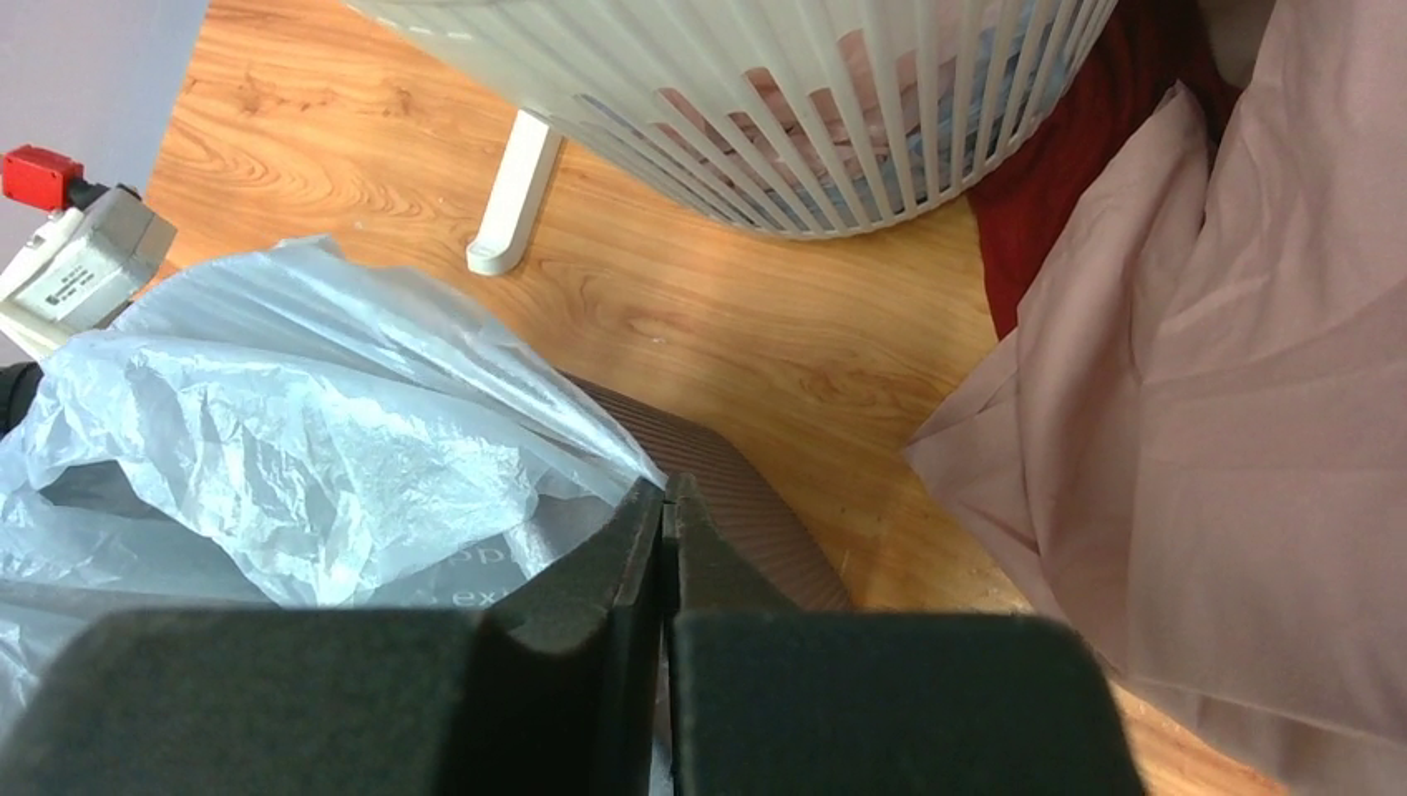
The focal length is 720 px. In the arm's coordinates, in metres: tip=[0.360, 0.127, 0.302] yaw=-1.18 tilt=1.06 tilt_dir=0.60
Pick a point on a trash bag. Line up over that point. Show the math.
Trash bag: pixel (306, 443)
Where the gripper would land: (854, 501)
Gap right in the picture ≈ -0.082 m
Gap up in the picture ≈ 0.009 m
Picture right, in the arm's axes = (cos(yaw), sin(yaw)) = (cos(-1.18), sin(-1.18)) = (0.381, -0.925)
Picture up, in the arm's axes = (-sin(yaw), cos(yaw)) = (0.925, 0.381)
Move = gap right × picture right + gap up × picture up = -0.082 × (0.381, -0.925) + 0.009 × (0.925, 0.381) = (-0.023, 0.079) m
Goal = tip + move = (0.360, 0.127) + (-0.023, 0.079) = (0.337, 0.206) m
Distance to move = √((-0.023)² + 0.079²) = 0.082 m
Lined up before the move (within 0.02 m)? 0.082 ≥ 0.02, so no
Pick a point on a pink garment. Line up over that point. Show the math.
Pink garment: pixel (1160, 451)
Where the gripper would land: (854, 501)
Gap right in the picture ≈ 0.108 m
Gap up in the picture ≈ 0.011 m
Picture right, in the arm's axes = (cos(yaw), sin(yaw)) = (cos(-1.18), sin(-1.18)) = (0.381, -0.925)
Picture up, in the arm's axes = (-sin(yaw), cos(yaw)) = (0.925, 0.381)
Move = gap right × picture right + gap up × picture up = 0.108 × (0.381, -0.925) + 0.011 × (0.925, 0.381) = (0.051, -0.096) m
Goal = tip + move = (0.360, 0.127) + (0.051, -0.096) = (0.411, 0.031) m
Distance to move = √(0.051² + (-0.096)²) = 0.109 m
Lined up before the move (within 0.02 m)? 0.109 ≥ 0.02, so no
